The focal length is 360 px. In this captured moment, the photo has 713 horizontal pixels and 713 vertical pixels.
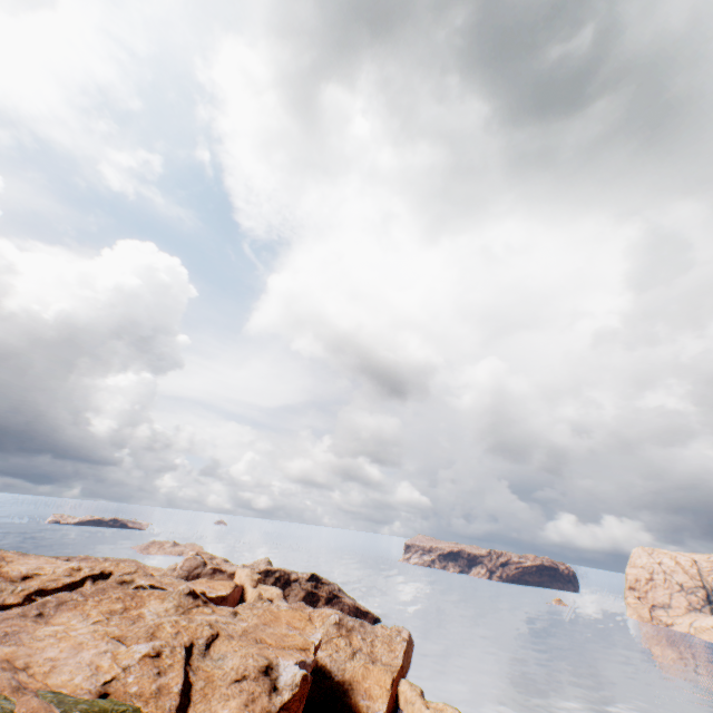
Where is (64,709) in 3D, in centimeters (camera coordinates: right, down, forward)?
(-2057, 2480, 2508)

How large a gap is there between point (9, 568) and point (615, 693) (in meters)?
114

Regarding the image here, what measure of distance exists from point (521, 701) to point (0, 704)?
7481cm

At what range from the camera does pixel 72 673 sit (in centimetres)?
3020

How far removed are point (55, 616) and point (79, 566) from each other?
91.4ft

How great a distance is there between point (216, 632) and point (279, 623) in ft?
35.5

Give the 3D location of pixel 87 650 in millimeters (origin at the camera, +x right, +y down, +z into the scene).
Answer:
(-25777, 28126, 34156)

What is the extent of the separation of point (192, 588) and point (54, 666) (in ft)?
89.4

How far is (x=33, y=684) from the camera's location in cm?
2817

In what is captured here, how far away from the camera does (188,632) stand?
3944 cm

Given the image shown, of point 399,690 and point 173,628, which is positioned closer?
point 173,628

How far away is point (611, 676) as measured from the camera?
79.1 meters

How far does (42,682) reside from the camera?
28.6 meters

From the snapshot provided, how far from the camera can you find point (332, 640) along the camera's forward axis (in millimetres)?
61719

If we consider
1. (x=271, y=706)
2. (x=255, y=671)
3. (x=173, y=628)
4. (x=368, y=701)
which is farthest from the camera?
(x=368, y=701)

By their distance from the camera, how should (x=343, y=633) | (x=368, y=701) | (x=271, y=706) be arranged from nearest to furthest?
(x=271, y=706)
(x=368, y=701)
(x=343, y=633)

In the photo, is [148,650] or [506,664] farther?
[506,664]

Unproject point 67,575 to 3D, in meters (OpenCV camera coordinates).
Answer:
(-49.75, 37.67, 61.34)

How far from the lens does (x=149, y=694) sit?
2972 centimetres

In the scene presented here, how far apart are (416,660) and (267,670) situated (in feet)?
180

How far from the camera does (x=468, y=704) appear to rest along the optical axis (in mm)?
58312

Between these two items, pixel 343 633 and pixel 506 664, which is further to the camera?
pixel 506 664

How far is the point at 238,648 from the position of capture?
38.1 m
